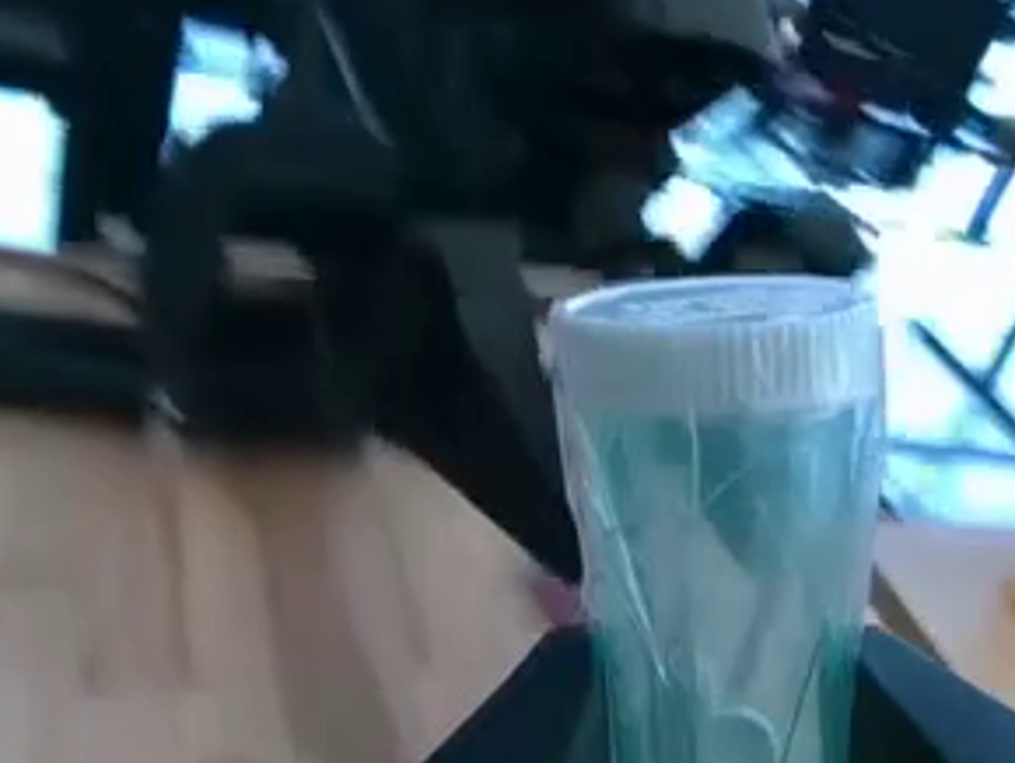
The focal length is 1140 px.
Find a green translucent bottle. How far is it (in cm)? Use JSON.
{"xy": [712, 677], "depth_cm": 9.5}
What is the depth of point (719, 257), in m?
0.303
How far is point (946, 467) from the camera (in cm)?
288.9
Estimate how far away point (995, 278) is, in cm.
380.6
